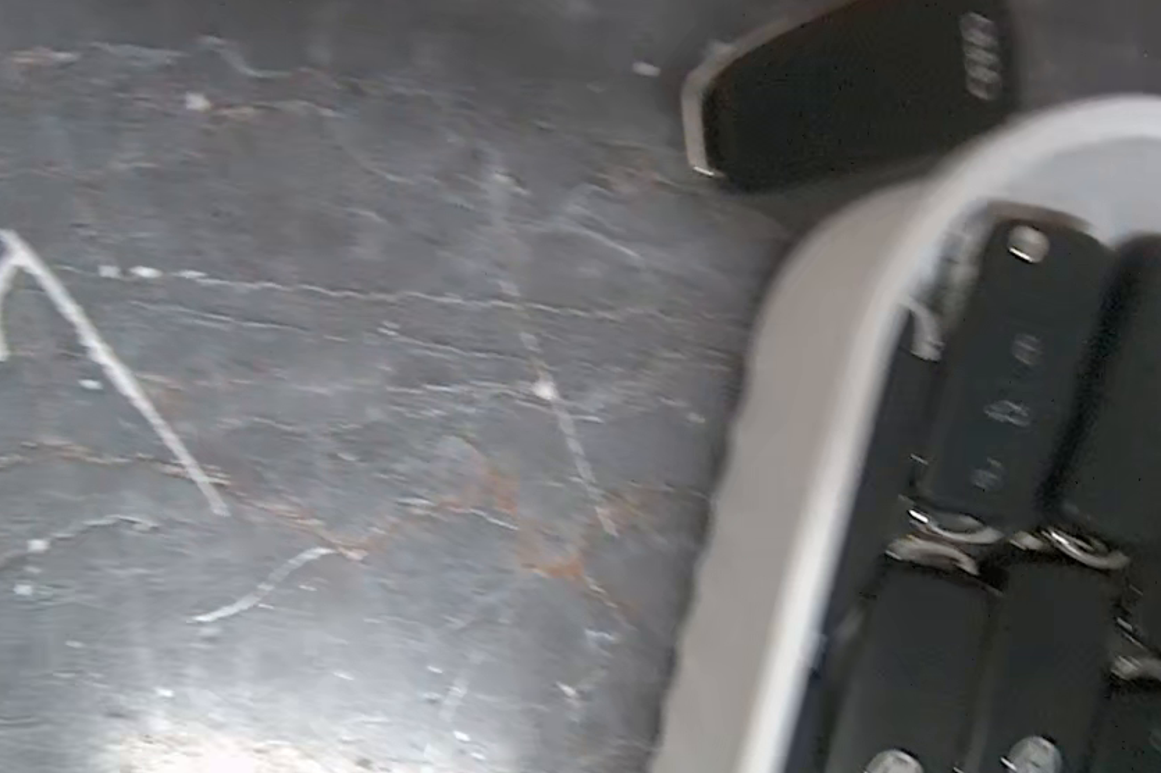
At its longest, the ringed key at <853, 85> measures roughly 69 millimetres.
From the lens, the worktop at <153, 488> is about 202 millimetres away.
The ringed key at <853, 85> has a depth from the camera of 190 millimetres.
